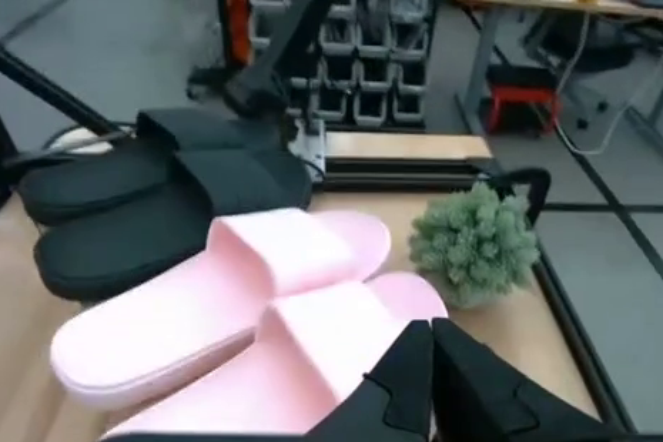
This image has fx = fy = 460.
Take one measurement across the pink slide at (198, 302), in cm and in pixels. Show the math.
True size ≈ 23.9 cm
Edges: (62, 382), (353, 212)
Size in the image = √((353 − 62)² + (382 − 212)²) = 337 px
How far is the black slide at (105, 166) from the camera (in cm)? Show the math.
True size ≈ 19.8 cm
Edges: (22, 196), (238, 119)
Size in the image = √((238 − 22)² + (196 − 119)²) = 229 px
Distance = focal length × true size ÷ size in the image = 460 × 19.8 ÷ 229 = 39.8 cm
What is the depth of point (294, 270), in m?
0.307
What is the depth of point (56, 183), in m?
0.389
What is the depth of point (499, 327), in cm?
54.8
